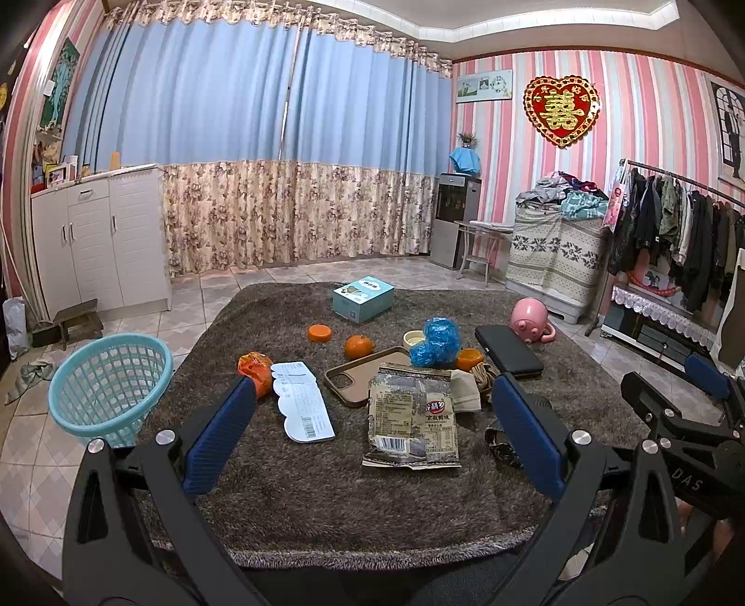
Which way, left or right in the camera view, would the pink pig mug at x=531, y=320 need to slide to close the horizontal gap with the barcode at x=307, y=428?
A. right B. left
B.

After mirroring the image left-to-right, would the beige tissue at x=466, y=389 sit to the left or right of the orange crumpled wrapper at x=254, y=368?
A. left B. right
A.

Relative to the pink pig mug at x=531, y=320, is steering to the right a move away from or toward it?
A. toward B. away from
A.

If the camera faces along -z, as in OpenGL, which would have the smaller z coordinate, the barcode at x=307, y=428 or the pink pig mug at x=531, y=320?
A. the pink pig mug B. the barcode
A.

